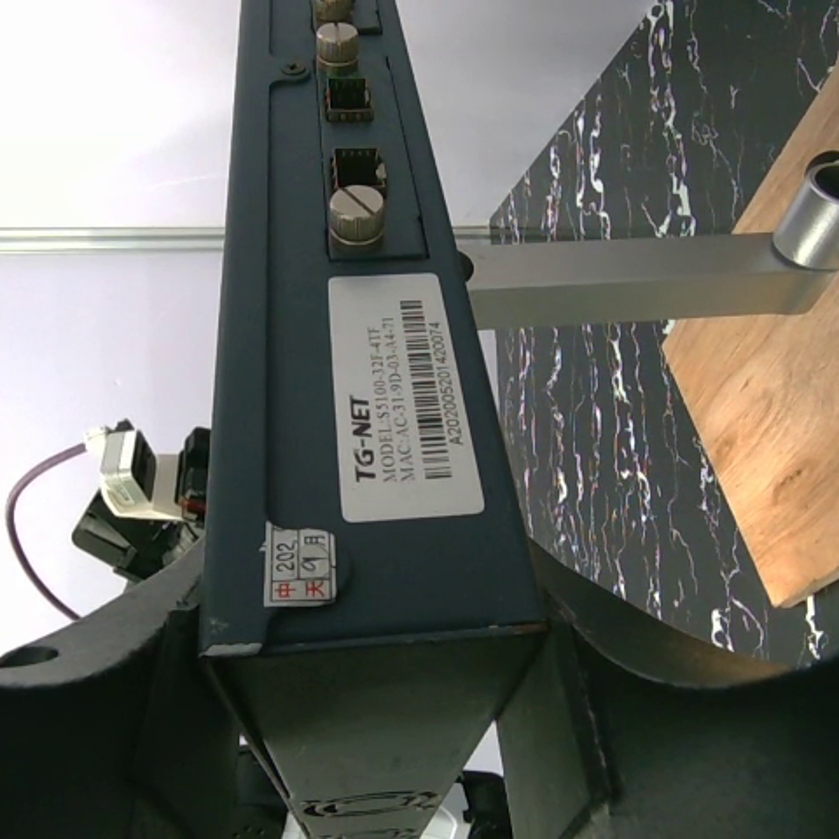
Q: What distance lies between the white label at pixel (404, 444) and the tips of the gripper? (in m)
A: The white label at pixel (404, 444) is 0.051 m away.
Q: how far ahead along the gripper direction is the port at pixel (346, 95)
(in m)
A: I'd say 0.078 m.
